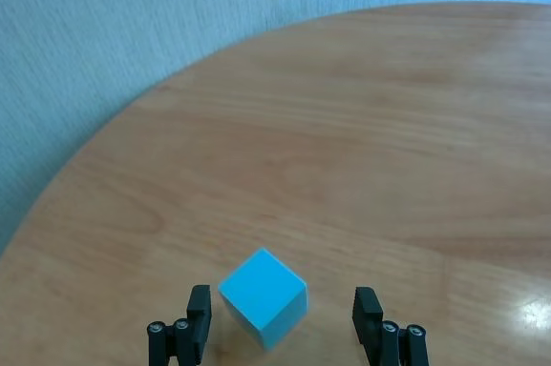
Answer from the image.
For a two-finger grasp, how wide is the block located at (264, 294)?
4.1 cm
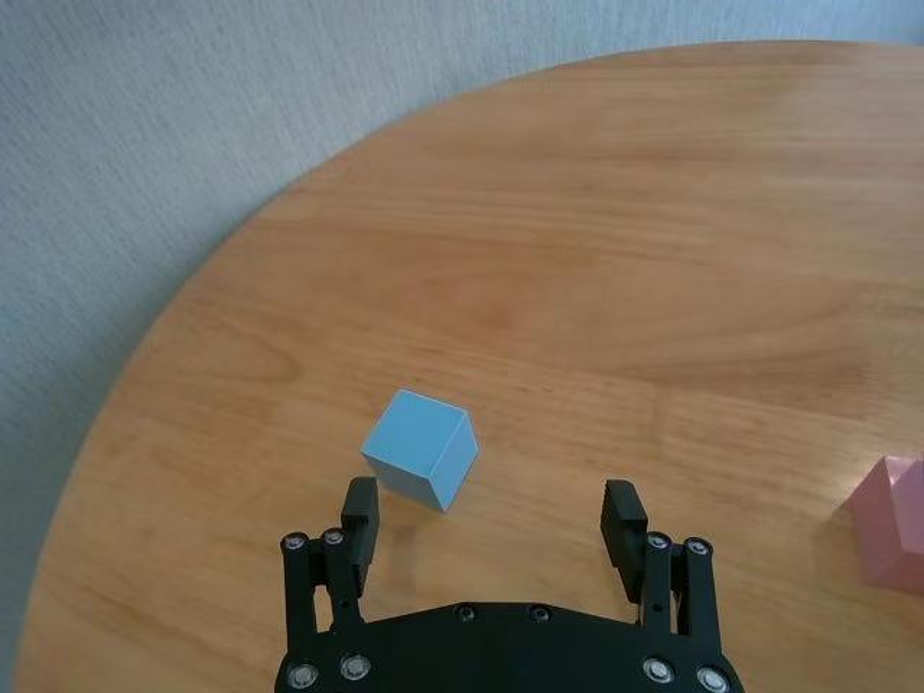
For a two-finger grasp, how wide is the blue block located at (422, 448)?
4.0 cm
